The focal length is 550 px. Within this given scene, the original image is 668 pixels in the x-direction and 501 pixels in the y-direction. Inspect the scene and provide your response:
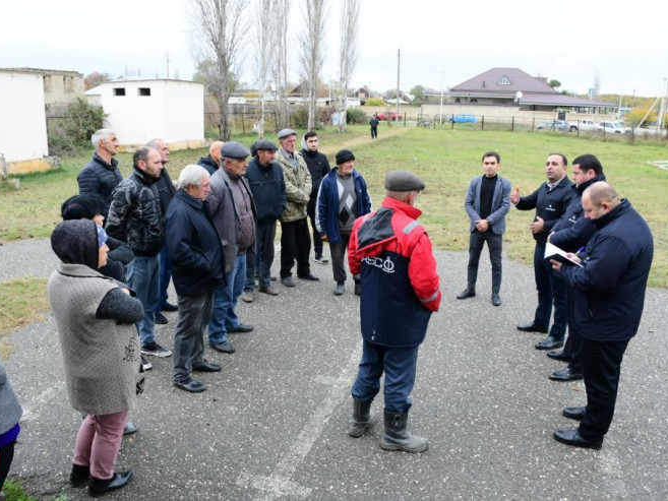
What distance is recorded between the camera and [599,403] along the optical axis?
3.70 metres

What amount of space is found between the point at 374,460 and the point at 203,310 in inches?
72.6

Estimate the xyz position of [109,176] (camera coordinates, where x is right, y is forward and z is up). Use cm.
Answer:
(-226, 549, 75)

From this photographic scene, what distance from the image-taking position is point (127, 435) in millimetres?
3891

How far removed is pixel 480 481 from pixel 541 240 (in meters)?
2.95

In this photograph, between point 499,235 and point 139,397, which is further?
point 499,235

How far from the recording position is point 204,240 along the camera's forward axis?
4315 millimetres

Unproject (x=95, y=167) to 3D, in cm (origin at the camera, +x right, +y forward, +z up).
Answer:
(-237, 542, 83)

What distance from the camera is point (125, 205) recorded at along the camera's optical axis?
15.5 ft

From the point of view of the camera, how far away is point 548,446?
3.87m

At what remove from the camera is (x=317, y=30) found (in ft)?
116

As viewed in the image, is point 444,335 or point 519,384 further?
point 444,335

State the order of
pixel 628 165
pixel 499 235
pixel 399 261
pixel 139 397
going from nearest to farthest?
pixel 399 261 < pixel 139 397 < pixel 499 235 < pixel 628 165

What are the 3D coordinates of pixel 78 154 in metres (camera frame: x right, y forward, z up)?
(-9.85, 21.05, 3.69)

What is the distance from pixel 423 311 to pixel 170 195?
2.80 m

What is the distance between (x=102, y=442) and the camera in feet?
10.4

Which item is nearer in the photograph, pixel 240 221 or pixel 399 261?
pixel 399 261

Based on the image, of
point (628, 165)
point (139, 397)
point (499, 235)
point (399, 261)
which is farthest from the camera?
point (628, 165)

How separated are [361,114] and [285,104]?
44.6ft

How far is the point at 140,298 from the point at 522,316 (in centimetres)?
421

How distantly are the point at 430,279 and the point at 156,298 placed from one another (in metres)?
2.99

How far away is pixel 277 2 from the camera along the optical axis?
37526 mm

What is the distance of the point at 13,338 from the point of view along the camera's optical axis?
545 centimetres
